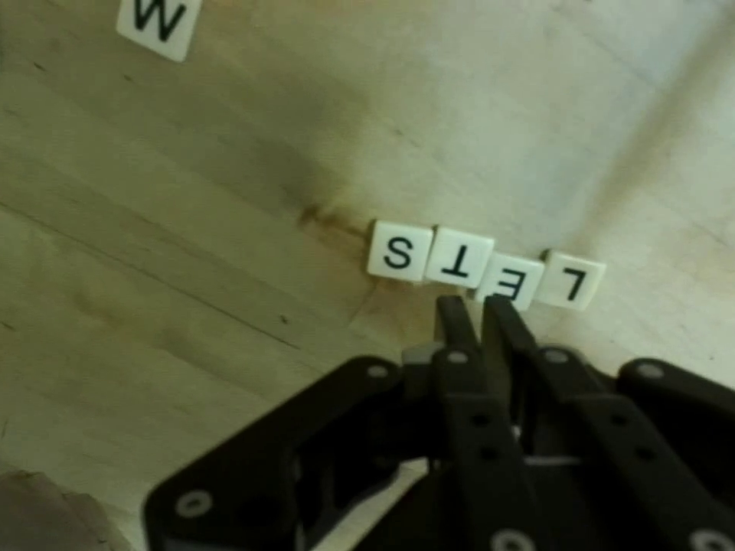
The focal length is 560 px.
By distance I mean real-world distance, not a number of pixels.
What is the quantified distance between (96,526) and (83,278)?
0.438 ft

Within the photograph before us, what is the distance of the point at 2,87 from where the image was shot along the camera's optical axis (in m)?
0.165

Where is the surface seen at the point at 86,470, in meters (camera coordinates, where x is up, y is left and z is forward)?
(-0.084, 0.121, 0.242)

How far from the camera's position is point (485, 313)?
0.167m

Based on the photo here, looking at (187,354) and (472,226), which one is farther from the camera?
(187,354)

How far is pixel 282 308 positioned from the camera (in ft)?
0.649

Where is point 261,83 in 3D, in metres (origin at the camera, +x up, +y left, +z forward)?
(0.055, 0.030, 0.161)

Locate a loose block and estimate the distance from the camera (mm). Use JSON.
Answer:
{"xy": [159, 27], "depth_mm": 151}

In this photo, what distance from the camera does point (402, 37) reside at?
0.154m

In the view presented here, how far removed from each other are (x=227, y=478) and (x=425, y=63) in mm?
120

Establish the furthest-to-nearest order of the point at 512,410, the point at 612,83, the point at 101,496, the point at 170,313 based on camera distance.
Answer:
the point at 101,496, the point at 170,313, the point at 612,83, the point at 512,410

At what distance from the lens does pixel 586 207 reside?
0.175m

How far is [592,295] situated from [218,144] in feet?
0.429

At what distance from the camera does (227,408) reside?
0.727 ft

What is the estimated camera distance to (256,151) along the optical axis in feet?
0.561

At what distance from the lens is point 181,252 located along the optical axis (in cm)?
18.9

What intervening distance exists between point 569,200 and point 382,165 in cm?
5.9

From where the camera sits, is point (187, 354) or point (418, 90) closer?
point (418, 90)
